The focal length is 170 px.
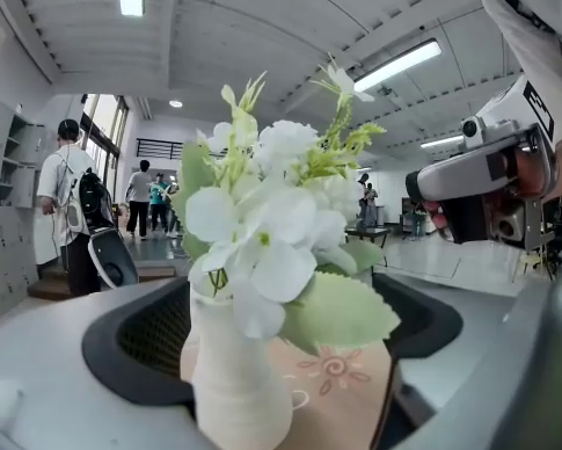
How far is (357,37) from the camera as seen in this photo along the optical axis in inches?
45.64

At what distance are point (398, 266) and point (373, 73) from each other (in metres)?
2.979

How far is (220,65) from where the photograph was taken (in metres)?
1.680

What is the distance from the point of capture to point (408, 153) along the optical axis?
4392 mm

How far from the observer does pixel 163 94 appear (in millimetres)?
1847

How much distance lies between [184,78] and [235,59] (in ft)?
2.897

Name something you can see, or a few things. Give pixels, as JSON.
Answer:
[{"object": "flowers", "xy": [268, 213]}, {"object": "cream vase", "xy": [234, 387]}]

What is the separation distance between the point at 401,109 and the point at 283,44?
2582 mm

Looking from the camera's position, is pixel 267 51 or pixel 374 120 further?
pixel 374 120

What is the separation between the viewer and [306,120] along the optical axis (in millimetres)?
3099

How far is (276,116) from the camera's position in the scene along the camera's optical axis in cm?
282.2

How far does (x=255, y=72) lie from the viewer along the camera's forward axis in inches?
73.59

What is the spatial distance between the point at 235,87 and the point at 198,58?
0.785 metres

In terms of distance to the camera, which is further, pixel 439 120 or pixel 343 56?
pixel 439 120

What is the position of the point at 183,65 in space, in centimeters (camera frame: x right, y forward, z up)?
(-133.7, 157.6, 204.9)

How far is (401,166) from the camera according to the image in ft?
16.207

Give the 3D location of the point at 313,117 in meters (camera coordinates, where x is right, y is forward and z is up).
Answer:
(0.673, 3.170, 2.210)

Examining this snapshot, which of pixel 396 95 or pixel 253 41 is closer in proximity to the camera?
pixel 253 41
